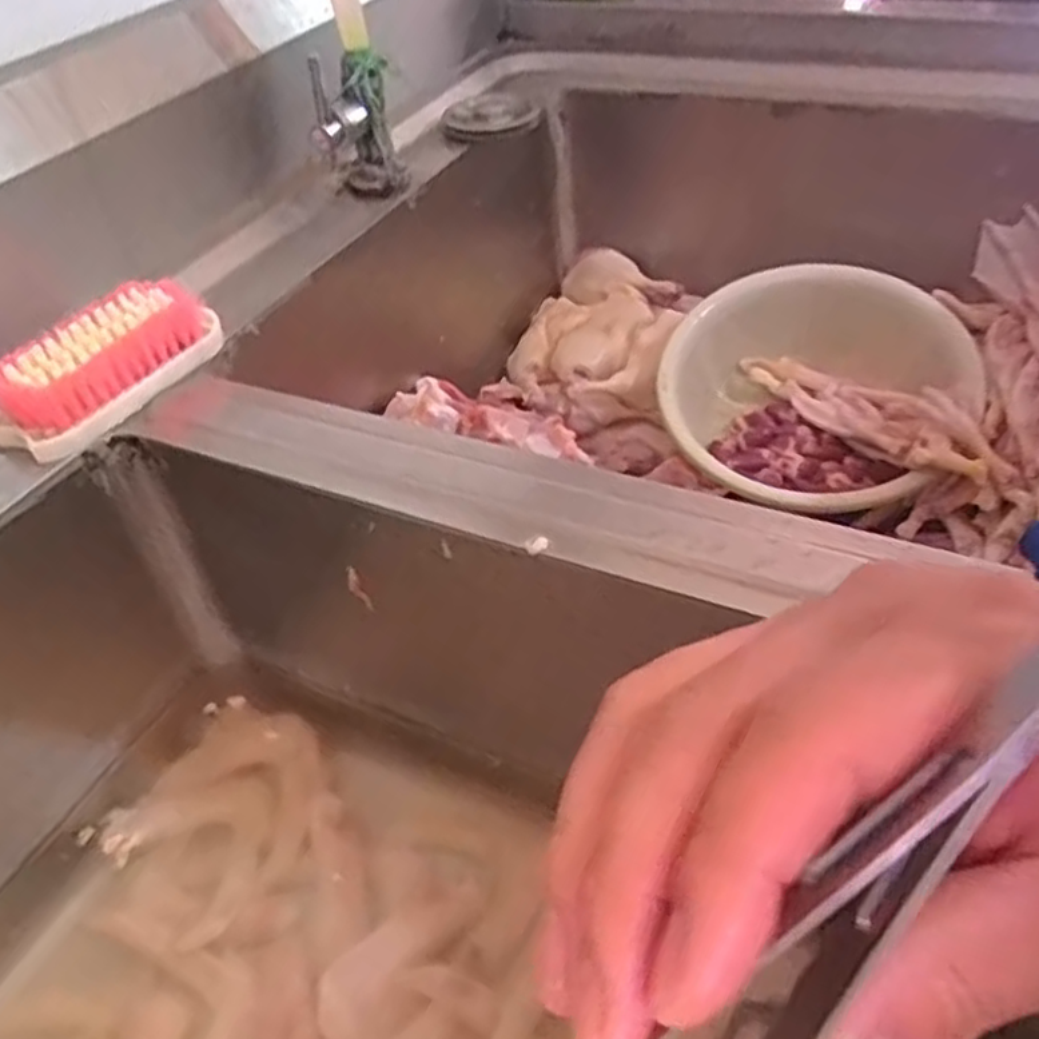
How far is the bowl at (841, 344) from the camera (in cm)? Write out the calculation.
Opposite edges: (655, 390), (985, 390)
True size: about 28.3 cm
Apparent size = 985 - 655 = 330 px
Focal length: about 880 px
Depth = focal length * true size / apparent size = 880 * 28.3 / 330 = 75.5 cm
